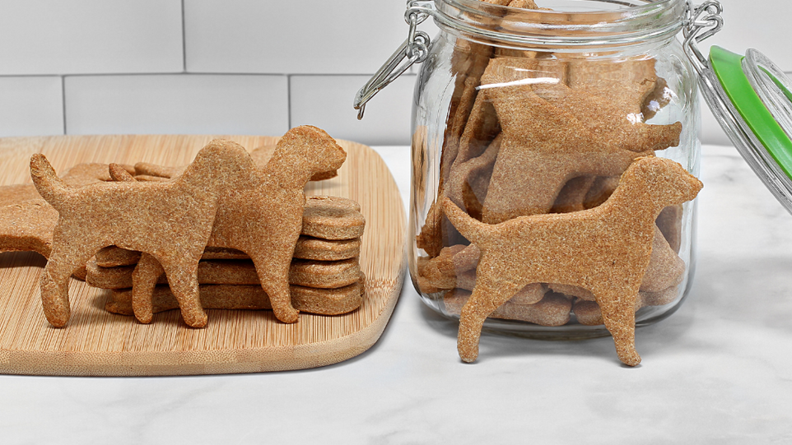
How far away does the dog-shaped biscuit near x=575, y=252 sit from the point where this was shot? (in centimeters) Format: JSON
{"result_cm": 57.3}
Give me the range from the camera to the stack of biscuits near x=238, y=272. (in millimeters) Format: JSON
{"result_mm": 618}
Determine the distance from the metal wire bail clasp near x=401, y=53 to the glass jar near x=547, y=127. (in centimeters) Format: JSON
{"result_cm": 8.7}
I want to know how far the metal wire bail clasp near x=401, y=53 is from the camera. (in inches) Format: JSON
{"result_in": 25.1}
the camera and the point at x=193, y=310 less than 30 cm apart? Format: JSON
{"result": false}
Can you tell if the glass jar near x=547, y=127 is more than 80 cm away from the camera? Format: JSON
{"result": false}
